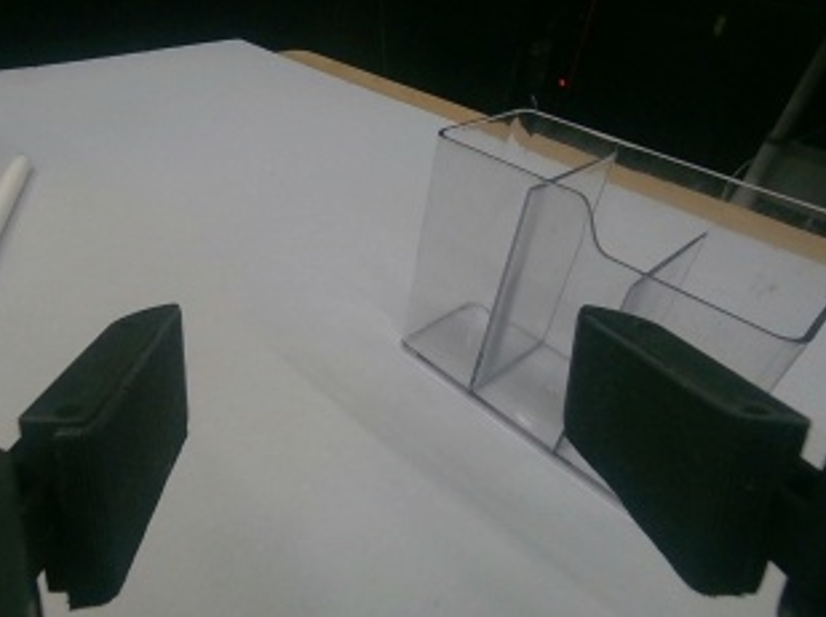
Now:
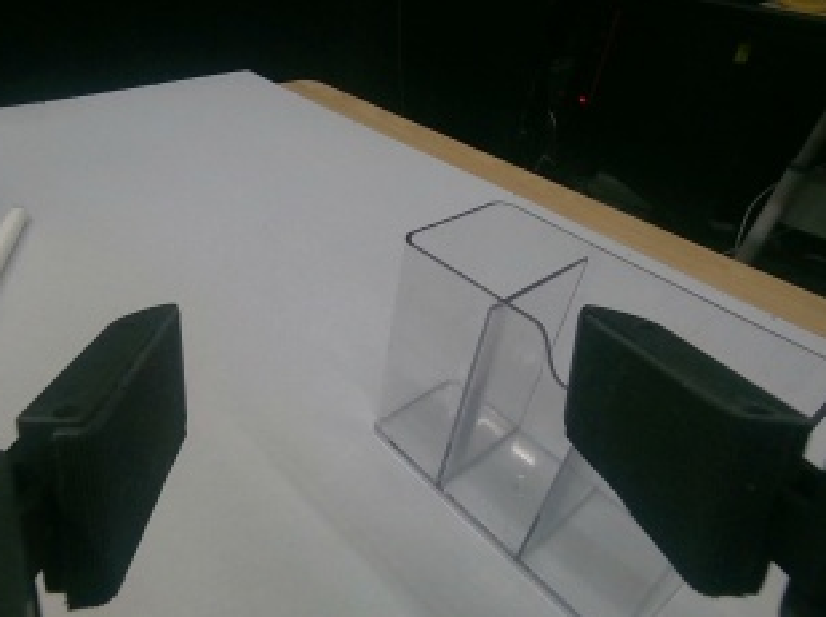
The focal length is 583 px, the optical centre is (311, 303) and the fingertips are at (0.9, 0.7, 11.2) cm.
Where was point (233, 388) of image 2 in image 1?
[254, 314]
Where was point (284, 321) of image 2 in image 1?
[299, 256]
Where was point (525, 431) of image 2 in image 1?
[550, 344]
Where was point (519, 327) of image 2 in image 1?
[562, 202]
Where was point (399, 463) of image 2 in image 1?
[428, 374]
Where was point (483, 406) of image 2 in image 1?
[510, 320]
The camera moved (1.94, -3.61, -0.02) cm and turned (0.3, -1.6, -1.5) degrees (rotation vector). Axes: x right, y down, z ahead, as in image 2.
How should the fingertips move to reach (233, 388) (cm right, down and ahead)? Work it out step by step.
In image 1: (254, 314)
Lens distortion: small
With the camera's turn undone = (254, 314) rotated by (-0.3, 1.6, 1.5) degrees = (270, 316)
Disparity in y = 316 − 388 = -72 px
Pixels from centre = 316 − 303 = 13 px
Depth = (focal length × move down − pixels from centre × move ahead) ÷ disparity = (583 × (-3.61) − 13 × (-0.02)) ÷ (-72) = (-2104.63 − (-0.26)) ÷ (-72) = -2104.37 ÷ (-72) = 29.2 cm
Right of the camera = (x − centre x) × depth ÷ focal length = (233 − 311) × 29.2 ÷ 583 = -3.9 cm
Down from the camera = (y − centre y) × depth ÷ focal length = (388 − 303) × 29.2 ÷ 583 = 4.3 cm
Offset = (right, down, depth) − fingertips = (-3.9, 4.3, 29.2) − (0.9, 0.7, 11.2) = (-4.8, 3.6, 18.0) cm
Is that point where the fingertips would close? no
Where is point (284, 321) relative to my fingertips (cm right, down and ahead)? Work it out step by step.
In image 1: (299, 256)
Lens distortion: small
With the camera's turn undone = (299, 256) rotated by (-0.3, 1.6, 1.5) degrees = (316, 259)
Disparity in y = 259 − 321 = -62 px
Pixels from centre = 259 − 303 = -44 px
Depth = (focal length × move down − pixels from centre × move ahead) ÷ disparity = (583 × (-3.61) − (-44) × (-0.02)) ÷ (-62) = (-2104.63 − 0.88) ÷ (-62) = -2105.51 ÷ (-62) = 34.0 cm
Right of the camera = (x − centre x) × depth ÷ focal length = (284 − 311) × 34.0 ÷ 583 = -1.6 cm
Down from the camera = (y − centre y) × depth ÷ focal length = (321 − 303) × 34.0 ÷ 583 = 1.0 cm
Offset = (right, down, depth) − fingertips = (-1.6, 1.0, 34.0) − (0.9, 0.7, 11.2) = (-2.5, 0.3, 22.8) cm
Is that point where the fingertips would close? no
